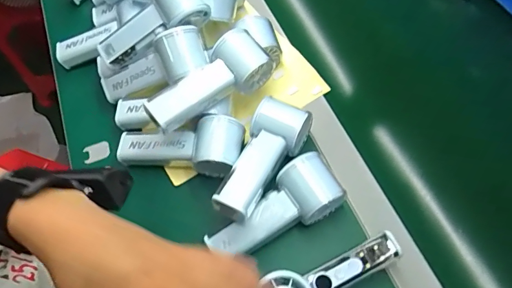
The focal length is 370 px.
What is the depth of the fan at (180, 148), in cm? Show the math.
Endpoints: (122, 134), (241, 150)
Physical size: about 14.5 cm
Apparent size = sqrt((241 - 122)^2 + (150 - 134)^2) = 120 px
Depth = focal length * physical size / apparent size = 370 * 14.5 / 120 = 44.7 cm
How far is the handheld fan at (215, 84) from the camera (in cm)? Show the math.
Endpoints: (161, 130), (260, 45)
Physical size: about 15.6 cm
Apparent size = sqrt((260 - 161)^2 + (130 - 45)^2) = 130 px
Depth = focal length * physical size / apparent size = 370 * 15.6 / 130 = 44.4 cm
